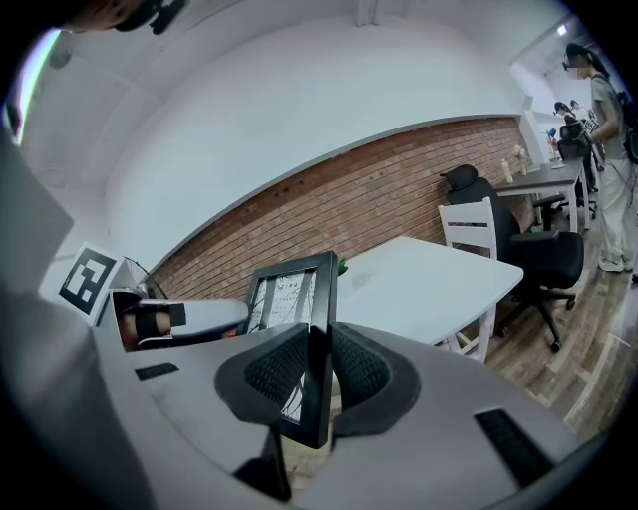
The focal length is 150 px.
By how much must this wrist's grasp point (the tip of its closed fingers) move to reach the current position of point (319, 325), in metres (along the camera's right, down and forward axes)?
(0.006, 0.006, 0.006)

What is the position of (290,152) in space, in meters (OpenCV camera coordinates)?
(-0.184, -0.606, 0.827)

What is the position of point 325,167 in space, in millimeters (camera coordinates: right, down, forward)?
(34, -571, 958)

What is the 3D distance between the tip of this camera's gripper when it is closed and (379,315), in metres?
0.345

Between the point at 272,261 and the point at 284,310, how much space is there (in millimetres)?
1007

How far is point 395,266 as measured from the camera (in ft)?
1.990

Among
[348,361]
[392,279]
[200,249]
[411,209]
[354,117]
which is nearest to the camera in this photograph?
[348,361]

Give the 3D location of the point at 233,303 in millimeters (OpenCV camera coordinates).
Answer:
(-81, 49, 126)

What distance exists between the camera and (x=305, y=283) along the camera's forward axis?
0.440 ft

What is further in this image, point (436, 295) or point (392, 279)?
point (392, 279)

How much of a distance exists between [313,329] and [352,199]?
0.988m

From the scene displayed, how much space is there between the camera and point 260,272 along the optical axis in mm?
159

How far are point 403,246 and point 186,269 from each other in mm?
1782

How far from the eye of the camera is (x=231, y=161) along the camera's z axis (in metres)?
0.842

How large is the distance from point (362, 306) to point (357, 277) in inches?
9.56

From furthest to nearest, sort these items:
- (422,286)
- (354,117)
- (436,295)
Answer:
(354,117) → (422,286) → (436,295)

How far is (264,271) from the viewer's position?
0.158m

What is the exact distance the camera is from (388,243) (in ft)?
3.151

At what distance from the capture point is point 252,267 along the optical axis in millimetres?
1103

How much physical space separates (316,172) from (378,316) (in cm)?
94.4

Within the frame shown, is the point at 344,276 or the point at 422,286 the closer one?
the point at 422,286

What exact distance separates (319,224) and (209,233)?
90.8cm

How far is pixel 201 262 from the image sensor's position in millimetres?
1130

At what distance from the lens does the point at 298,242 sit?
1.051 meters

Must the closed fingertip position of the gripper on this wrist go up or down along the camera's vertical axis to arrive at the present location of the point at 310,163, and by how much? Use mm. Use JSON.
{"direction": "up", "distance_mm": 604}

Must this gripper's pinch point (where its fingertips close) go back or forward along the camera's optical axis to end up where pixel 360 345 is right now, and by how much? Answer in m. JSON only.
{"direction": "back", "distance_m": 0.031}

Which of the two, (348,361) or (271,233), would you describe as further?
(271,233)
